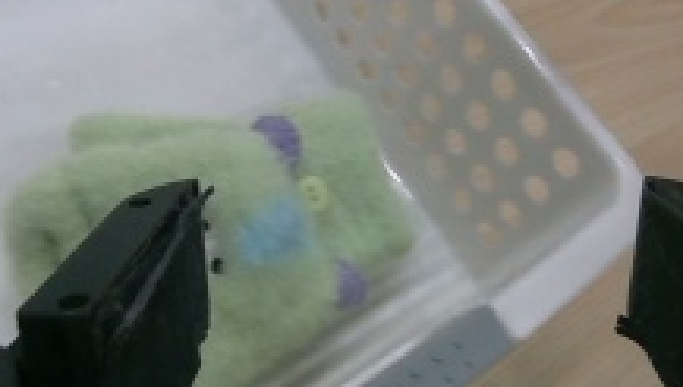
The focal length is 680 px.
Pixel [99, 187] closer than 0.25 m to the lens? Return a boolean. true
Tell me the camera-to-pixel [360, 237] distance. 0.203 m
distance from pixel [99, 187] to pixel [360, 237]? 0.077 m
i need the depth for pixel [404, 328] 0.227 m
